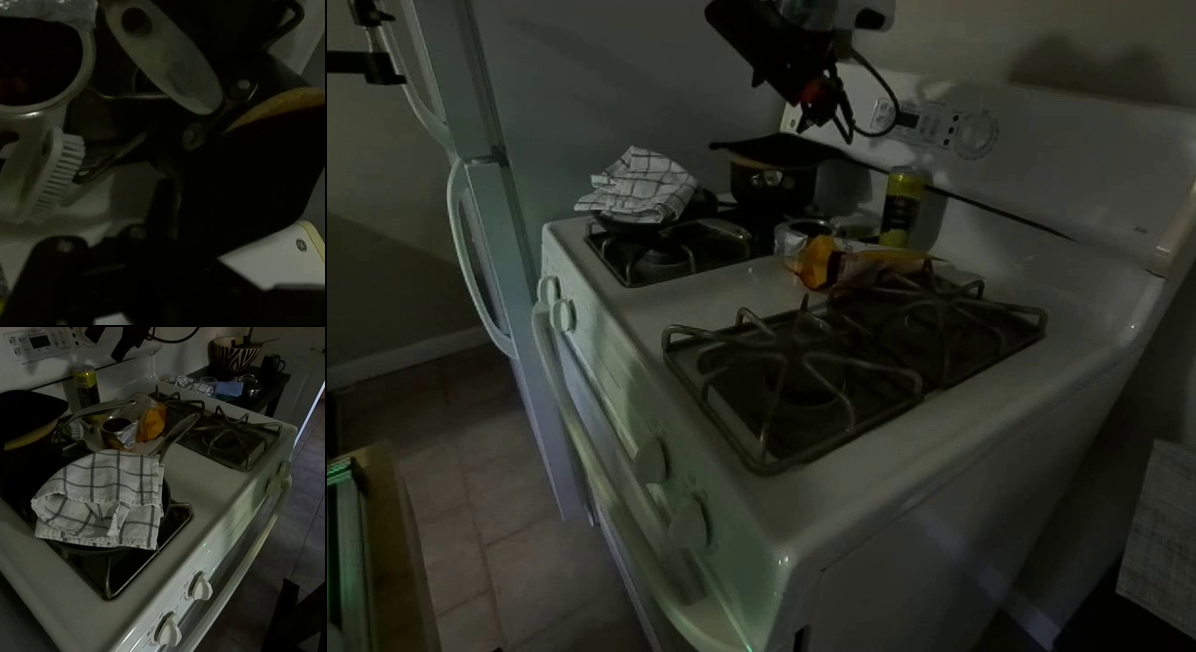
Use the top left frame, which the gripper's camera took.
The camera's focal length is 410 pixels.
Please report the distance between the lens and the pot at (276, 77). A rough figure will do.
34 cm.
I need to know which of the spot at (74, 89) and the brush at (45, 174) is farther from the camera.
The brush at (45, 174).
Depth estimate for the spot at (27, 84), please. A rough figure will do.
29 cm.
